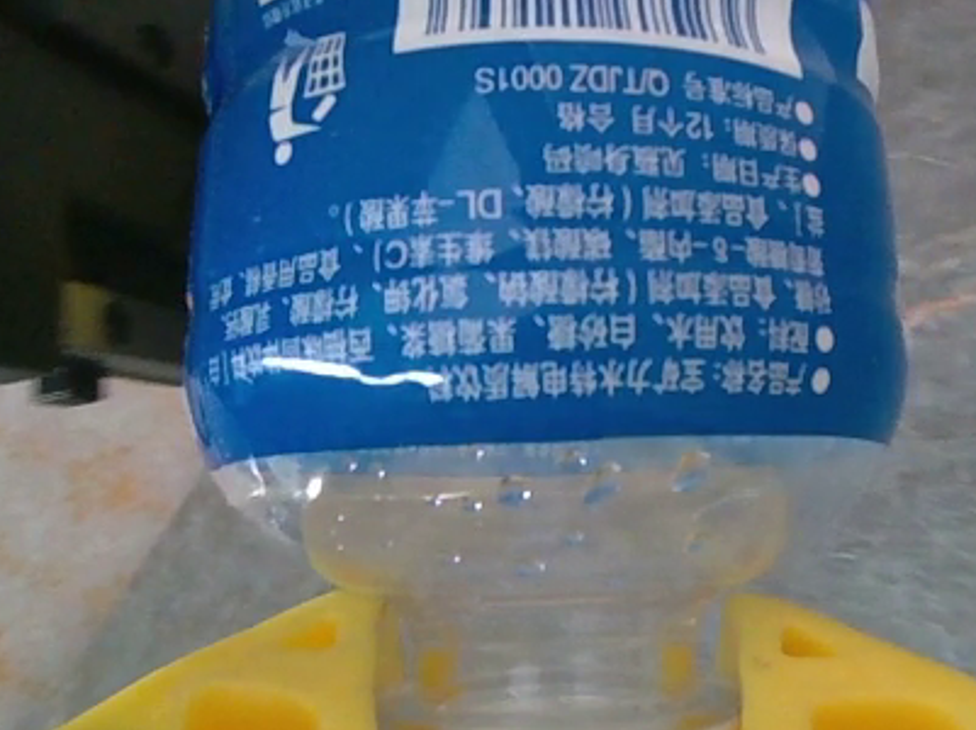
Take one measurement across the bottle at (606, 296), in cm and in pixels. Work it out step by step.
Real span ≈ 6.0 cm
Edges: (193, 296), (894, 296)
Span in pixels = 894 − 193 = 701 px
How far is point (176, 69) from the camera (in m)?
0.137
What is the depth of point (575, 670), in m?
0.070
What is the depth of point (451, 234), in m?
0.068
